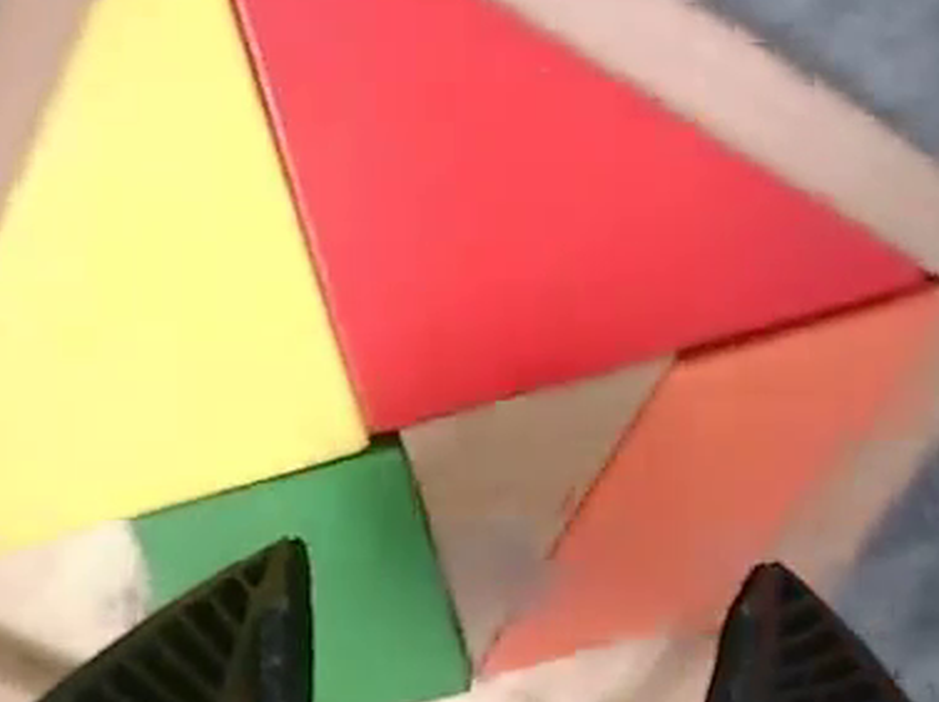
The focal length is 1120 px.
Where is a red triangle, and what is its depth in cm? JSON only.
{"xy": [521, 227], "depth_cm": 12.7}
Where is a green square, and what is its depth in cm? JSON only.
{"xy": [389, 650], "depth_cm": 14.5}
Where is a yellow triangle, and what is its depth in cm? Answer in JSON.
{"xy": [140, 362], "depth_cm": 13.1}
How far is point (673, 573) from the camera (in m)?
0.144
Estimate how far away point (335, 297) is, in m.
0.129
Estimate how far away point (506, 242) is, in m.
0.127
